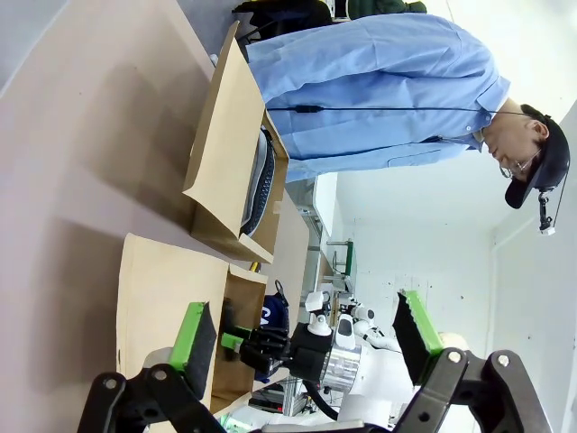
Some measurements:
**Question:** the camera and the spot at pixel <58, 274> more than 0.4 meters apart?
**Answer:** no

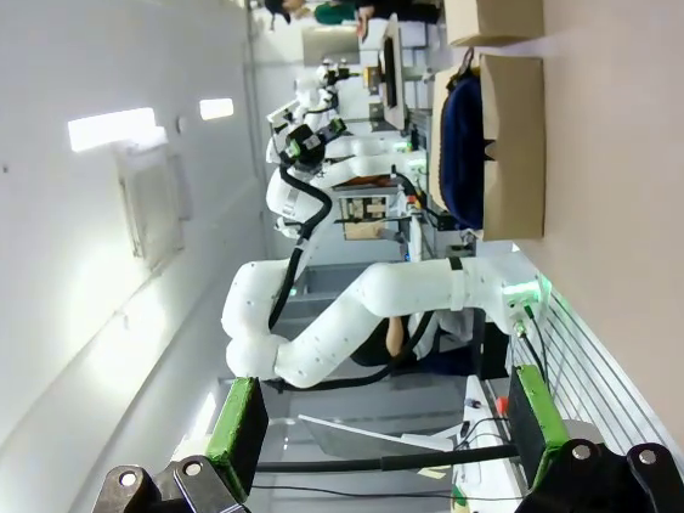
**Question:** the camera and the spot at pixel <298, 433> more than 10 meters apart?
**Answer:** no

